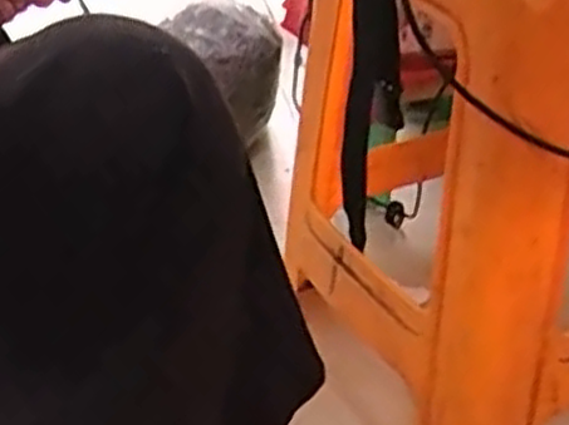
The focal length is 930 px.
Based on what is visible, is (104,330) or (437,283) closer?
(104,330)

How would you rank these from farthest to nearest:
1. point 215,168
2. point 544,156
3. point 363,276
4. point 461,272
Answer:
point 363,276
point 461,272
point 544,156
point 215,168

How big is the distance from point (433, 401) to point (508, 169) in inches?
9.00

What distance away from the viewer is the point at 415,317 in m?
0.763

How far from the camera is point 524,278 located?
0.661 m

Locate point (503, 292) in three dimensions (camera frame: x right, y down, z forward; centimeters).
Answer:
(16.3, 6.0, 67.9)

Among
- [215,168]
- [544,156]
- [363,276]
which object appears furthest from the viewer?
[363,276]

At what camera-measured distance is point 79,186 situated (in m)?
0.403

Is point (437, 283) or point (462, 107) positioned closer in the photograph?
point (462, 107)

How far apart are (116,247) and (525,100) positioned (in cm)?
43.2

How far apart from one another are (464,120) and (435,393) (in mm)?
238

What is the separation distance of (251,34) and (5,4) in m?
0.733

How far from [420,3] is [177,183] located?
1.116 ft

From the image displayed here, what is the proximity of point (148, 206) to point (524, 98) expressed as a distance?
1.354ft

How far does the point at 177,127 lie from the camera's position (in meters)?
0.421

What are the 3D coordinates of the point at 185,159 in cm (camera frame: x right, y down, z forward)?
(-4.5, -2.4, 42.3)

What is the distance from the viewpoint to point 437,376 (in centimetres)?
74.9

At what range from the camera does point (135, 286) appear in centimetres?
42.2

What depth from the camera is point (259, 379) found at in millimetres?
555

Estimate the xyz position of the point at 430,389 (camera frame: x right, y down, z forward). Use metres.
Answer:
(0.121, 0.147, 0.760)

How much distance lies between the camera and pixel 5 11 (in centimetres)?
66.6

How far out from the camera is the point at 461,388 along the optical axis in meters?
0.735

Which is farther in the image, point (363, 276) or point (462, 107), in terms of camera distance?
point (363, 276)
